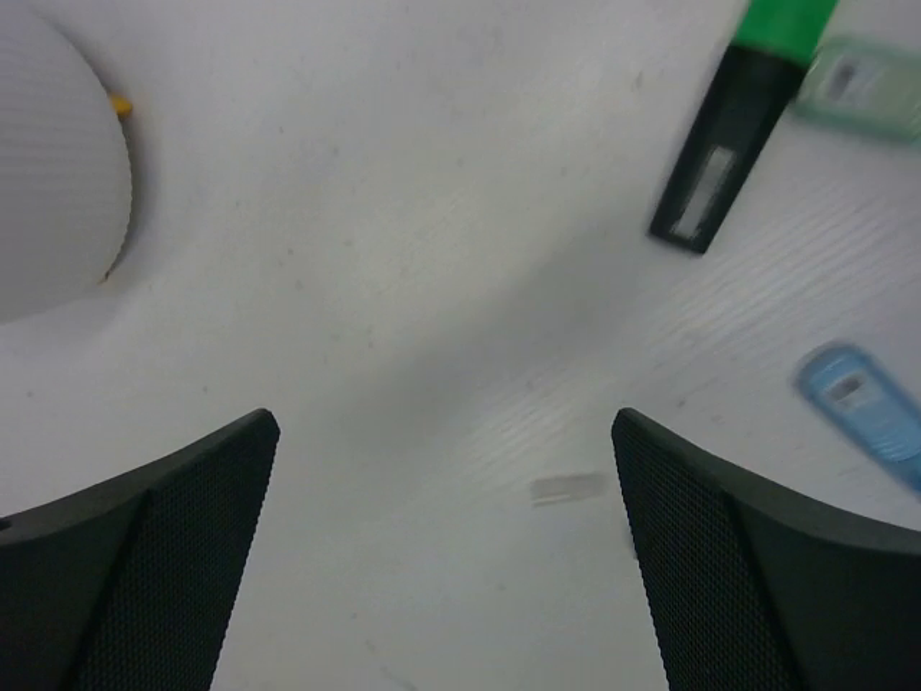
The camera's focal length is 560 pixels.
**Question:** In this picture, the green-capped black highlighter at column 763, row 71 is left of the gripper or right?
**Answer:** right

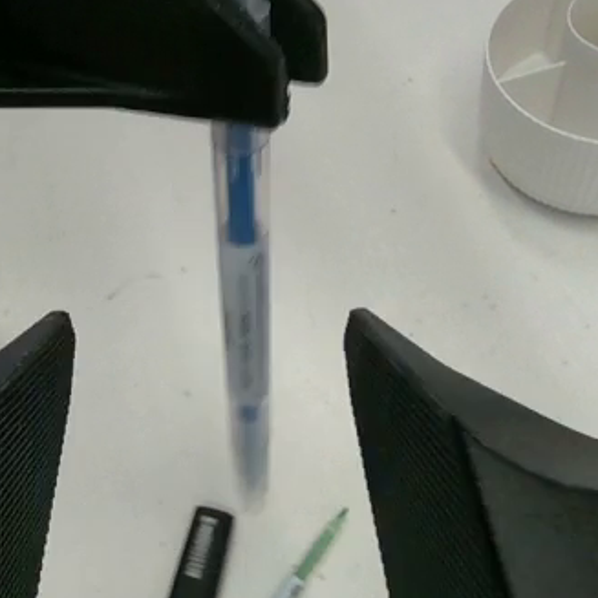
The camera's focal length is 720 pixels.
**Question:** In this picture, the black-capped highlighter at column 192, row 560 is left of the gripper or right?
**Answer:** left

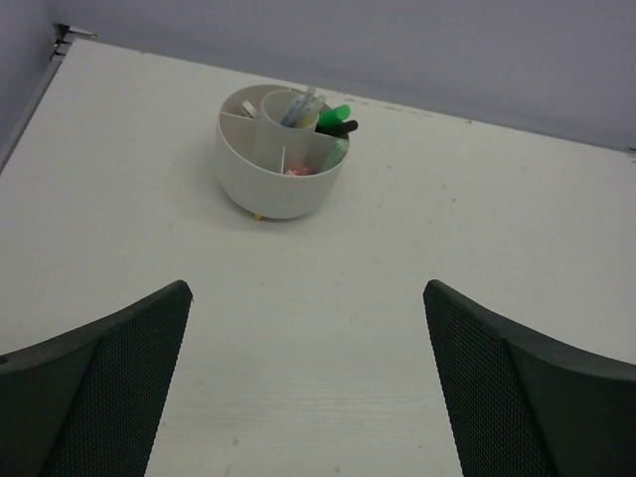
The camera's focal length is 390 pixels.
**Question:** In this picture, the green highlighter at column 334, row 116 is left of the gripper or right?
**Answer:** right

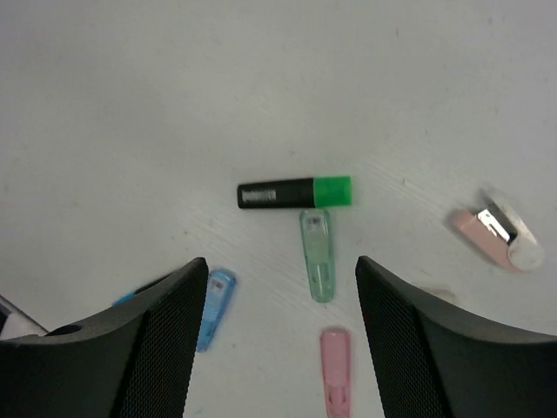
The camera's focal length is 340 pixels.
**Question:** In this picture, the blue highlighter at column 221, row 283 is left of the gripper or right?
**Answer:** left

